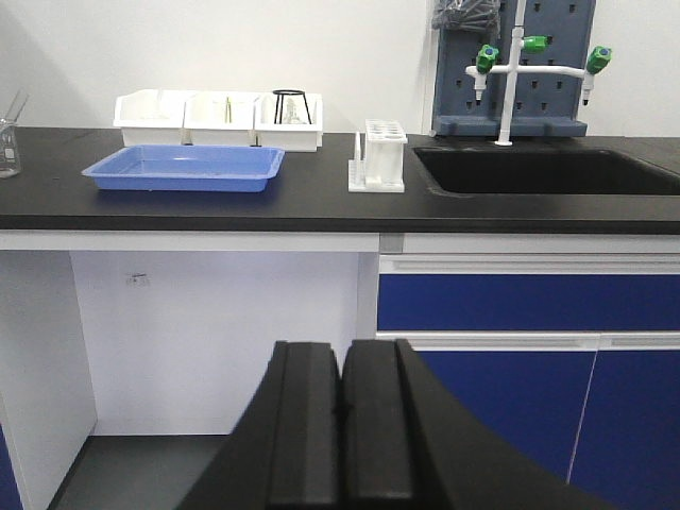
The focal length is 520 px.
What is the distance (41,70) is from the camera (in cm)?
141.6

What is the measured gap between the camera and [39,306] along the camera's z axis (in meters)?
1.077

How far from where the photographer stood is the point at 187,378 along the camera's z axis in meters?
1.336

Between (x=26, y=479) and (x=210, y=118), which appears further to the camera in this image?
(x=210, y=118)

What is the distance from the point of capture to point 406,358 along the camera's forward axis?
0.106 meters

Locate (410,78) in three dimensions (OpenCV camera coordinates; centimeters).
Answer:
(18.8, -44.8, 144.0)

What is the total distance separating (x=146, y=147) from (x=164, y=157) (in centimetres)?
4.2

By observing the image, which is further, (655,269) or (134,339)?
(134,339)

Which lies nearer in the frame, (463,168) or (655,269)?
(655,269)

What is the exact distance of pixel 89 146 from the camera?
1.237 m

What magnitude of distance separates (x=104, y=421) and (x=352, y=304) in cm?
71.9

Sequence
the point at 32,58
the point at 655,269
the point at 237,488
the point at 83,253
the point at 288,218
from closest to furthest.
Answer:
the point at 237,488 < the point at 288,218 < the point at 655,269 < the point at 83,253 < the point at 32,58

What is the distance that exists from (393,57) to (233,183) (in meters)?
0.736

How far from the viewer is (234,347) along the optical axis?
130.8 cm

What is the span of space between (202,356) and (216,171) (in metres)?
0.503

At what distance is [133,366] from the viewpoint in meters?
1.319

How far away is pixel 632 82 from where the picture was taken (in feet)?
4.768

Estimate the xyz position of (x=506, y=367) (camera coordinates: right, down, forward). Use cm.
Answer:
(28.6, 21.8, 92.1)

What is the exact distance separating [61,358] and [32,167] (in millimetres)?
430

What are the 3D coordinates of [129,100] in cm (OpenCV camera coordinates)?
(-50.3, -33.6, 125.2)

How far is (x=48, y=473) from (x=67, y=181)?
0.648m

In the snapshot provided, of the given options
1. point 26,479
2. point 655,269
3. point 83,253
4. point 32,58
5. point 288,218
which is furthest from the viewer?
point 32,58

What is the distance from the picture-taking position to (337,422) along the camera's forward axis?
3.45 inches
